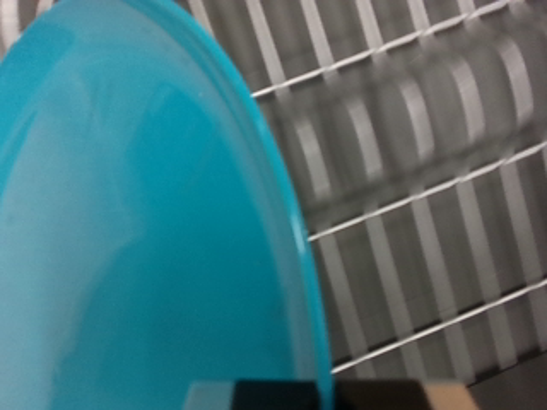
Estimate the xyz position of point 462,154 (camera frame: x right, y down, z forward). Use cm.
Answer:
(11.3, -3.1, 32.9)

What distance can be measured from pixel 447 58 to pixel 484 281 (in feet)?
0.482

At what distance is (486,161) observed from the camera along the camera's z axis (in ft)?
1.096

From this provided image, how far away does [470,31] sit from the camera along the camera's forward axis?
324 mm

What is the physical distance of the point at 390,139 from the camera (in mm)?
334

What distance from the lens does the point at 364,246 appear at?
0.337 meters

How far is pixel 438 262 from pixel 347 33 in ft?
0.521

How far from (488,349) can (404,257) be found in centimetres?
8.6

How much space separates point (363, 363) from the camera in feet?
1.102

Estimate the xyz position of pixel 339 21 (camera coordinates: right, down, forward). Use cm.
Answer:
(3.5, -11.4, 32.6)

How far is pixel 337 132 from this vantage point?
331 millimetres

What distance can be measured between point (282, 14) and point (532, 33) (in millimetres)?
151

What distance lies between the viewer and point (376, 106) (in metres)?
0.332

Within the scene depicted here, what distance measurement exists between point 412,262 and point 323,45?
151 millimetres

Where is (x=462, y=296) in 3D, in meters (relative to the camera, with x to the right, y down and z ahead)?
(0.120, 0.062, 0.349)

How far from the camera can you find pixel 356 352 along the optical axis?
0.338 metres

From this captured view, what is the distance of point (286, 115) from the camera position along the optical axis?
32.5cm

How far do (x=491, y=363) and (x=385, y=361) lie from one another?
0.075 m
